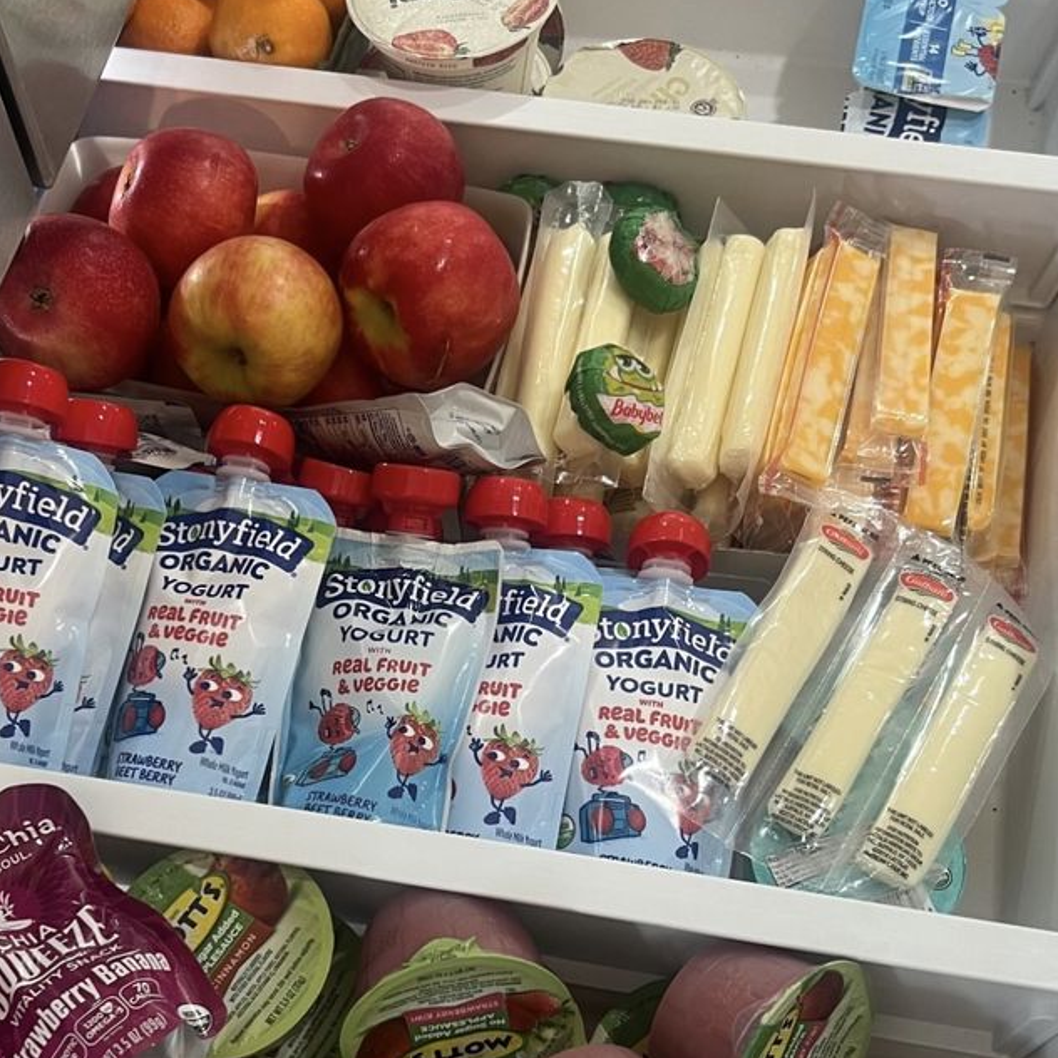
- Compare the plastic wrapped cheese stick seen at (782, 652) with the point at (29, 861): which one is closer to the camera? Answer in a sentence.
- That's the point at (29, 861).
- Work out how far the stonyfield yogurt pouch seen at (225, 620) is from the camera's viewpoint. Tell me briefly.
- About 67.1 cm from the camera.
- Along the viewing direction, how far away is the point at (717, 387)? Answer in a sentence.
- The camera is 74.0 cm from the point at (717, 387).
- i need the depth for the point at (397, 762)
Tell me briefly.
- Somewhere near 66.9 cm.
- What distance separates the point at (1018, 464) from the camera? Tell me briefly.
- 76.7 cm from the camera.
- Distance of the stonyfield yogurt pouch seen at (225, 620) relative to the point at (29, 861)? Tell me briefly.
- 13.2 cm
